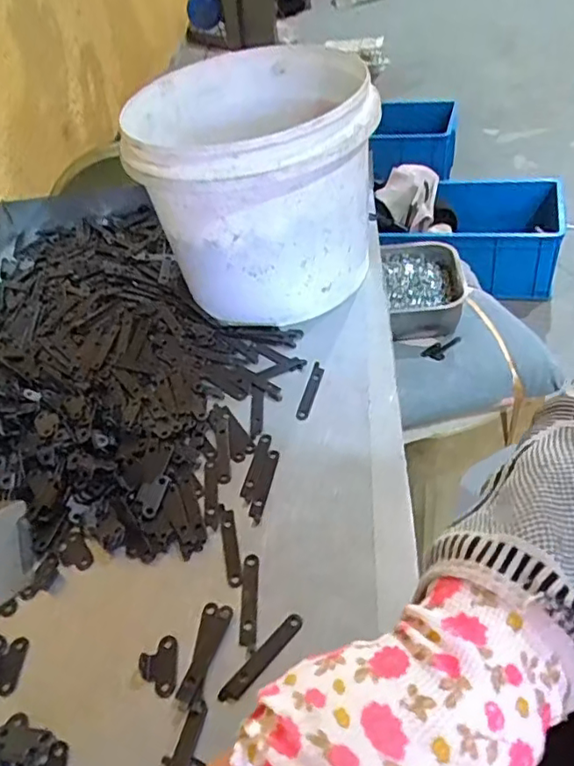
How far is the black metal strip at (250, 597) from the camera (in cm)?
32.7
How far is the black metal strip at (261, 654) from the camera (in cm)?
30.3
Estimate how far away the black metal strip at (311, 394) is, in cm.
43.3
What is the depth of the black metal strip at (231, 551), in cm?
35.4
